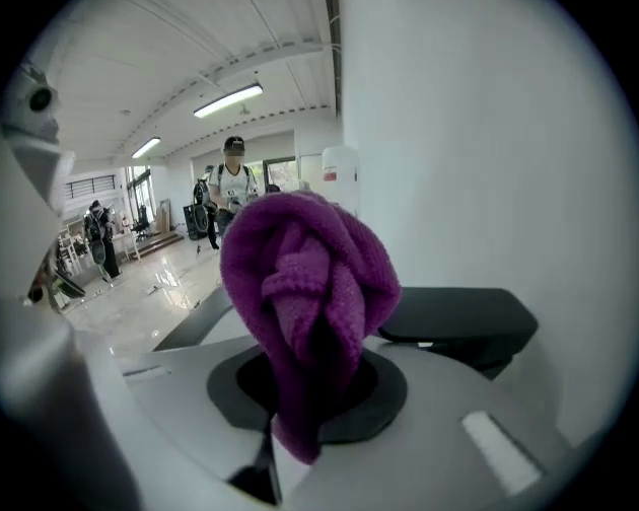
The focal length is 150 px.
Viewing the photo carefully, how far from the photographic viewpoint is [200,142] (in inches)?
138.78

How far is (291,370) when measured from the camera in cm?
6.3

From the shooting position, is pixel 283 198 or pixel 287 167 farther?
pixel 287 167

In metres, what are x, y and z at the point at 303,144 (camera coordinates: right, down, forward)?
(-0.399, -2.860, 3.408)

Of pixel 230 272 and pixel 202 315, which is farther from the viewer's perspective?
pixel 202 315

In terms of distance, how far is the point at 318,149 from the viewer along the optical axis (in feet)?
11.19

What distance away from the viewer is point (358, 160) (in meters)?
1.03

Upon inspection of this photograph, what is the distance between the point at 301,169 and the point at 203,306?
156.34 inches

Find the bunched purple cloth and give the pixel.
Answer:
(308, 284)

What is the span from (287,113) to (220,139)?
2.25 meters

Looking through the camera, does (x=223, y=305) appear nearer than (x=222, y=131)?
Yes

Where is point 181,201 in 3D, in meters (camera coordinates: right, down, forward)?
(-5.095, -1.983, 4.288)

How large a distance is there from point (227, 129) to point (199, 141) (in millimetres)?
1266

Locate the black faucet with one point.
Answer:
(460,322)

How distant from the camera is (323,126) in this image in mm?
3144

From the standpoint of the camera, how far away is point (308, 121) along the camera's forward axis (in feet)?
10.21

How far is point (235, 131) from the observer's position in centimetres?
334.1

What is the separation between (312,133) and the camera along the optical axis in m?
3.25

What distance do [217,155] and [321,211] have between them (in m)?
5.94
